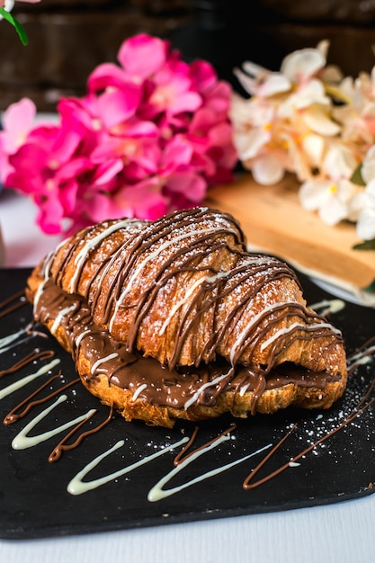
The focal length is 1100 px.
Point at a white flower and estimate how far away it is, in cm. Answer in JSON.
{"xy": [330, 199], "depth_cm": 70.2}
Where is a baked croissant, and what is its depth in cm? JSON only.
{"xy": [186, 321], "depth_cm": 52.5}
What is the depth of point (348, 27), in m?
0.835
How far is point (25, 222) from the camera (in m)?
0.744
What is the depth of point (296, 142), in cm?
72.3
